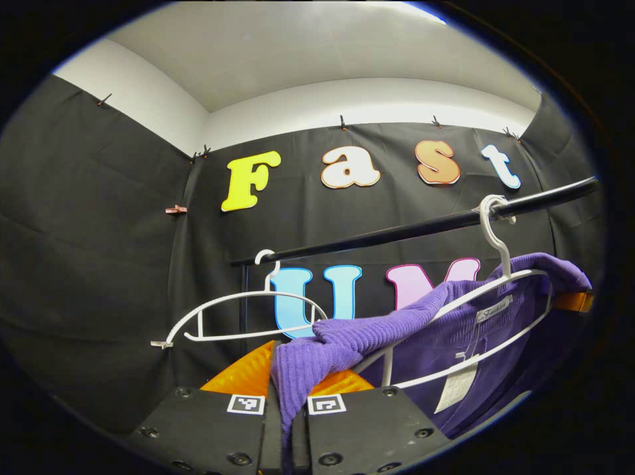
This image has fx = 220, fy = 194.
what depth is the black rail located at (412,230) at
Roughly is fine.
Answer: 23 cm.
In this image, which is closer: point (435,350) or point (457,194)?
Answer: Point (435,350).
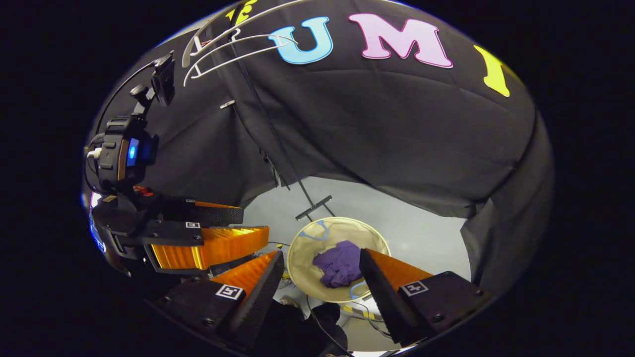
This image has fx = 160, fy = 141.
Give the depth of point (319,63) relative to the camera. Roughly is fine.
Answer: 48 cm.
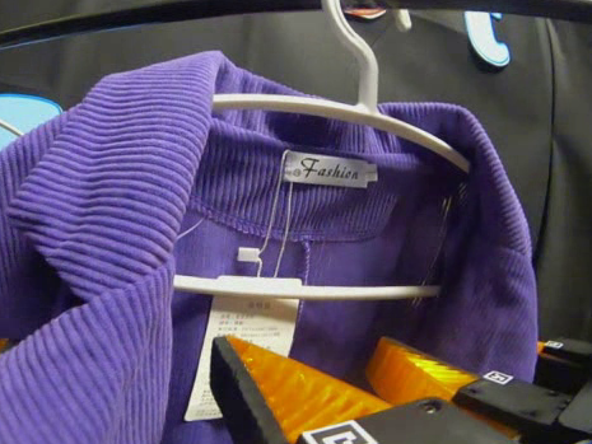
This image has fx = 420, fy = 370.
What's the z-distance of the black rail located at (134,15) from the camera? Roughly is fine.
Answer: 23 cm.
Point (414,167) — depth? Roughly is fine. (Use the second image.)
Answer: 69 cm.
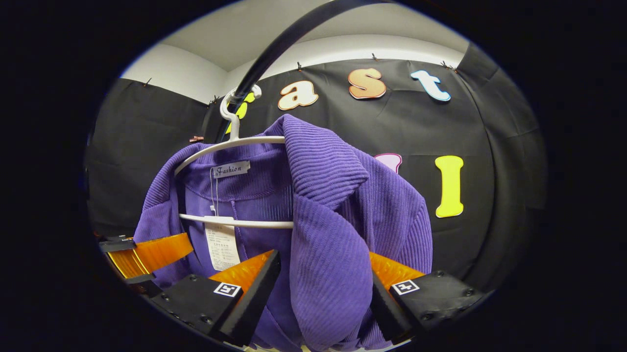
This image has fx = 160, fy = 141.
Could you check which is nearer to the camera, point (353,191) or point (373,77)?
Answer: Point (353,191).
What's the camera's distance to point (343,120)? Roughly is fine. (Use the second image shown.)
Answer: 69 cm.
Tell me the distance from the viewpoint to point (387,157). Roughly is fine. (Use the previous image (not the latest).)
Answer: 22 cm.
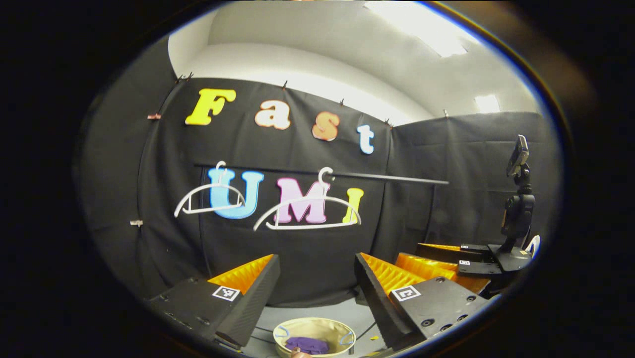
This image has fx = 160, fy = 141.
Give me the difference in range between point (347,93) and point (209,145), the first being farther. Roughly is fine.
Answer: 73 cm.
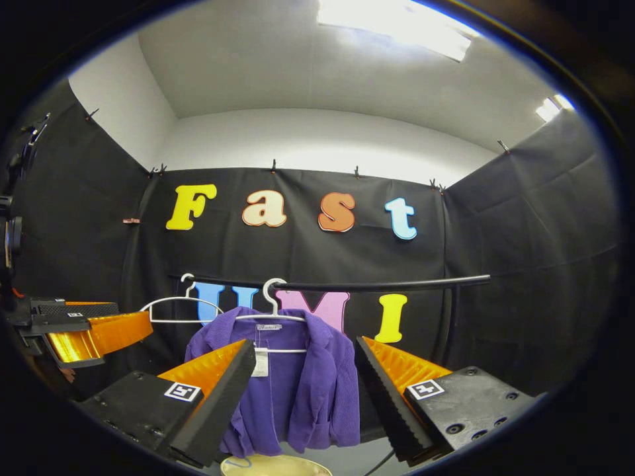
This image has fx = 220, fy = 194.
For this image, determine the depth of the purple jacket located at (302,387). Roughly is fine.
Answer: 36 cm.
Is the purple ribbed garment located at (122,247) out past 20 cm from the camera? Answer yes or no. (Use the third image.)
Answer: No.
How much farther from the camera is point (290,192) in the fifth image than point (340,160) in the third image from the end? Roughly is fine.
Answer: 83 cm.
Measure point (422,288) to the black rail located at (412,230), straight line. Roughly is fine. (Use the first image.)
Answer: 49 cm.
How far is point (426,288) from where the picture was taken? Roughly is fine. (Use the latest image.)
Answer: 30 cm.
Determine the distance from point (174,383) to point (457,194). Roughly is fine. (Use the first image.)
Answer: 158 cm.
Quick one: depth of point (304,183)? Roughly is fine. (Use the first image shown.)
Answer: 82 cm.
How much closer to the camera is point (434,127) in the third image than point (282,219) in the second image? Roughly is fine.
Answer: 90 cm.
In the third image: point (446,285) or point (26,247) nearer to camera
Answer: Point (26,247).
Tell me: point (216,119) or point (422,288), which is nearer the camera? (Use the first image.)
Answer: Point (422,288).
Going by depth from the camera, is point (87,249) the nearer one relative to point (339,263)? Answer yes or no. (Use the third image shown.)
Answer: Yes.
